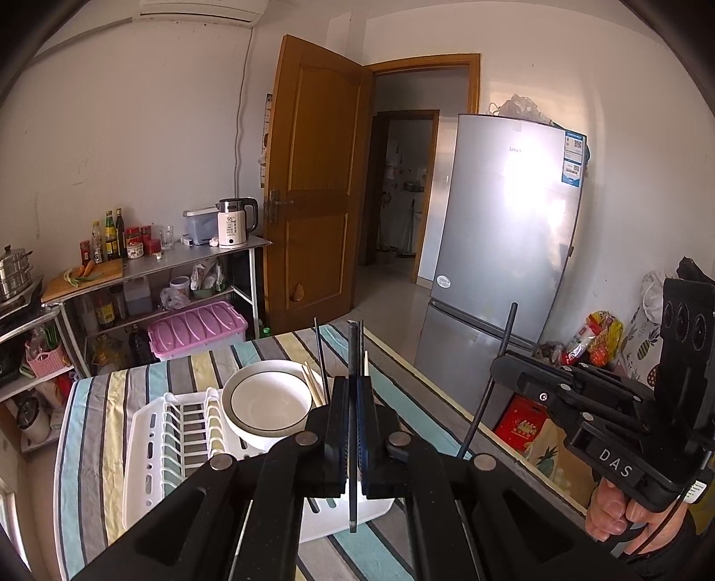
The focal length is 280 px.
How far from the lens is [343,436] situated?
3.23 inches

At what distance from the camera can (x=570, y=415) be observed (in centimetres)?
9.5

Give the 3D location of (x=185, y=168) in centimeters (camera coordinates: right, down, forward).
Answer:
(-96.5, -82.4, 118.9)

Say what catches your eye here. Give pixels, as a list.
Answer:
- black chopstick (353, 402)

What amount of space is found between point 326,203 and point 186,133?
1.01 meters

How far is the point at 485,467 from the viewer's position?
0.06m

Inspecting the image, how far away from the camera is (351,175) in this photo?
171.1 cm

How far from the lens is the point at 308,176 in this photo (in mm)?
1461

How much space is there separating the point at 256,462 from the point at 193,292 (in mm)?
1627

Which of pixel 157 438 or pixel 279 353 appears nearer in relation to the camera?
pixel 157 438

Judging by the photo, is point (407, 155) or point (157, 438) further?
point (407, 155)

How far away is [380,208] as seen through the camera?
3.38 metres

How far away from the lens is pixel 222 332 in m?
1.28

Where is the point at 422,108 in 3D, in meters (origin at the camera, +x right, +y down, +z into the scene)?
(0.727, -2.206, 2.294)

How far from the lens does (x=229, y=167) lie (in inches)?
54.96

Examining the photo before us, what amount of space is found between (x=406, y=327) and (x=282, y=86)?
1.93 m

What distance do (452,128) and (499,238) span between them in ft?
7.05

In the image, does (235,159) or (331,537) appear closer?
(331,537)
